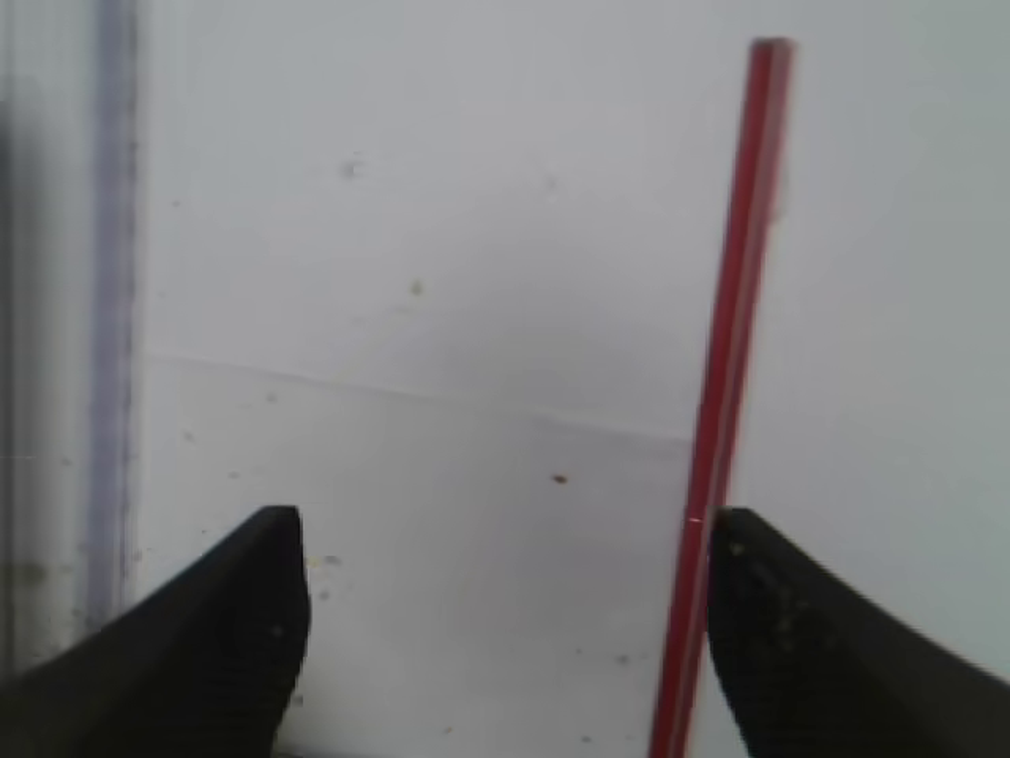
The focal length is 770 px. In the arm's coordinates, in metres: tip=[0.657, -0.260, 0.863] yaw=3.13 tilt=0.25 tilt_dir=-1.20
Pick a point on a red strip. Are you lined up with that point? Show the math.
Red strip: at (763, 122)
Spot straight below the gripper: (537, 426)
Gap right in the image ~ 0.055 m
Gap up in the image ~ 0.081 m
Image right, in the arm's axes = (cos(yaw), sin(yaw)) = (cos(3.13), sin(3.13)) = (-1.000, 0.012)
Image up, in the arm's axes = (-sin(yaw), cos(yaw)) = (-0.012, -1.000)
Move = gap right * image right + gap up * image up = 0.055 * (-1.000, 0.012) + 0.081 * (-0.012, -1.000) = (-0.056, -0.080) m
Goal = tip + move = (0.657, -0.260) + (-0.056, -0.080) = (0.601, -0.340) m
Length of the move = sqrt((-0.056)**2 + (-0.080)**2) = 0.098 m
Lined up (within 0.02 m)? 0.098 >= 0.02, so no
